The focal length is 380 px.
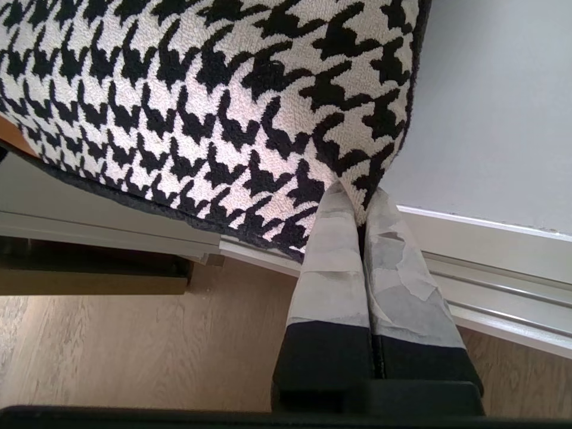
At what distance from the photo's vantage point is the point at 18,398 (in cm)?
126.9

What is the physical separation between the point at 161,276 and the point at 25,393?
74.3 centimetres

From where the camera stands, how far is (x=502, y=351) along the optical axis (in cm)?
60.3

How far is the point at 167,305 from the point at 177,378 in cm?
17.5

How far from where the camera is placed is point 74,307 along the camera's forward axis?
3.902ft

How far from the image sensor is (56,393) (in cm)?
117.4

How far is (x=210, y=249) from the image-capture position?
859mm

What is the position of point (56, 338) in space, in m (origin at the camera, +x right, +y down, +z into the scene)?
(-0.687, 0.373, 1.211)

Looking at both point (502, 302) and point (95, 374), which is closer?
point (502, 302)

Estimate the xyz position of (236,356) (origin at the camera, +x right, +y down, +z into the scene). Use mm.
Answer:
(-109, 316, 868)

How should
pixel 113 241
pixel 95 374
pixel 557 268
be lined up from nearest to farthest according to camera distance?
pixel 557 268, pixel 113 241, pixel 95 374

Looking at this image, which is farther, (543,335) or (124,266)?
(124,266)

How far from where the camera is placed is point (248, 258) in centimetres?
83.5

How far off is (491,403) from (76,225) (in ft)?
2.340

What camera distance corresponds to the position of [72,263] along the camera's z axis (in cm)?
75.6

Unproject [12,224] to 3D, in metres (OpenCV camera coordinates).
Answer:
(-0.357, 0.013, 0.532)

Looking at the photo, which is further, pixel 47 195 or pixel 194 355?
pixel 194 355

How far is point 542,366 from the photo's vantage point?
0.572 m

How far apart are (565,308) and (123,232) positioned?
702 millimetres

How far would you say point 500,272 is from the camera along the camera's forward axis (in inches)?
22.35

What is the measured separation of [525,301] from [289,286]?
1.484 ft

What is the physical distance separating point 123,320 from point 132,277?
29.8 centimetres

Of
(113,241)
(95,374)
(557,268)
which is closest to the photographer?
(557,268)
